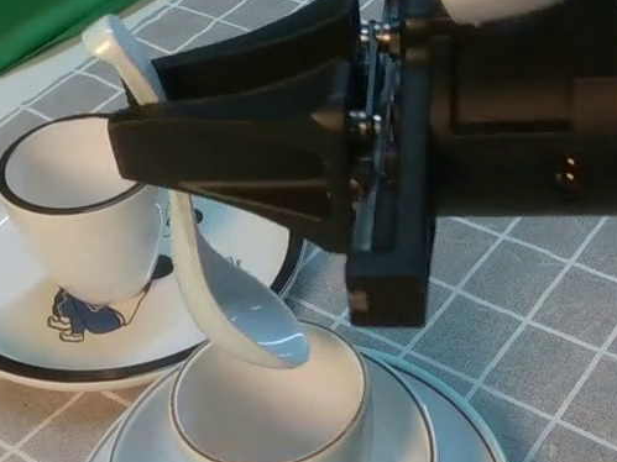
The spot at column 195, row 285 is how far from the camera? In mm, please. Format: JSON Answer: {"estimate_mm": 355}
Need depth of the spot at column 472, row 446 from the camera. In mm, please. Format: JSON Answer: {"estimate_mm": 467}
Give me the depth of the spot at column 324, row 232. In mm, please. Format: JSON Answer: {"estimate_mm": 310}
